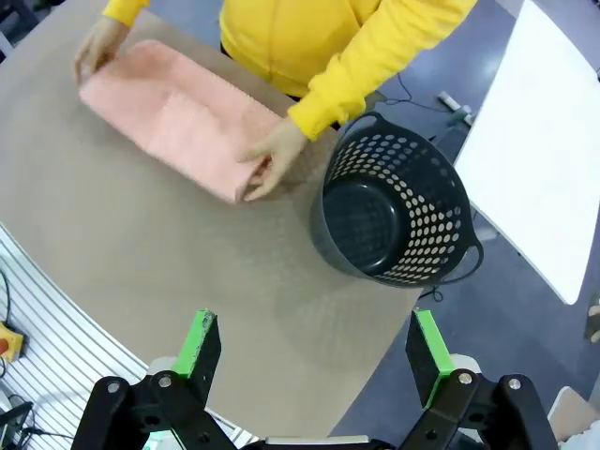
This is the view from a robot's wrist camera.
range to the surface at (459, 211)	50.1 cm
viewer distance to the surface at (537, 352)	168.9 cm
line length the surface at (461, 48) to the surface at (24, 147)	249.5 cm
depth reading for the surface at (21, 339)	59.4 cm
